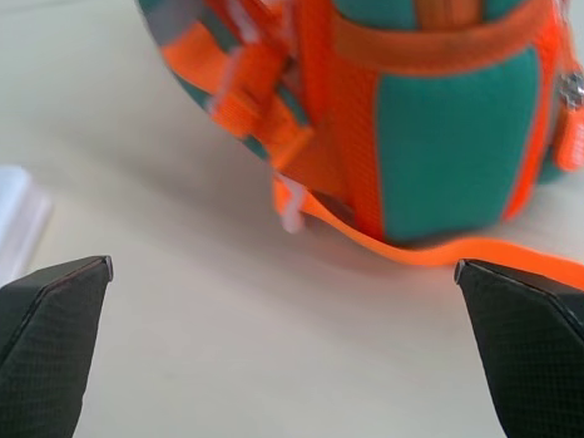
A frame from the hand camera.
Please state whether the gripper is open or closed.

The gripper is open.

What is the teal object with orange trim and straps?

A backpack

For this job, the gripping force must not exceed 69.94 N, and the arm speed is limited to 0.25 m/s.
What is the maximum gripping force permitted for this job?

The maximum permitted gripping force is 69.94 N.

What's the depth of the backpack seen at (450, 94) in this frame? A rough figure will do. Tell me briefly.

141 mm, roughly.

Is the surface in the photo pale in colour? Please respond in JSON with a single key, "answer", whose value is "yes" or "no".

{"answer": "yes"}

